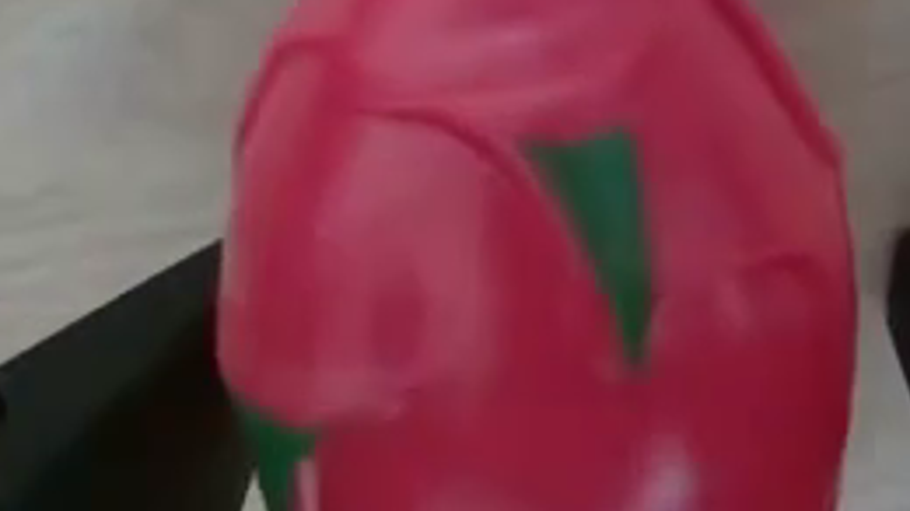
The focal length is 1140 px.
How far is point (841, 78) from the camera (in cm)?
10.2
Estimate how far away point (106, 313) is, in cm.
8.5
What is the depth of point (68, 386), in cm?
7.3
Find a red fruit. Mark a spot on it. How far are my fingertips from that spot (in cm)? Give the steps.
Where the fingertips would meet: at (597, 294), depth ~ 11.0 cm
Red fruit: at (540, 309), depth ~ 6.7 cm
Ahead = object depth - fingertip depth = 6.7 - 11.0 = -4.3 cm
Right of the fingertips ~ -0.7 cm
Down from the fingertips ~ -0.6 cm
Total distance = sqrt(ahead**2 + right**2 + down**2) = sqrt((-4.3)**2 + (-0.7)**2 + (-0.6)**2) = 4.4 cm
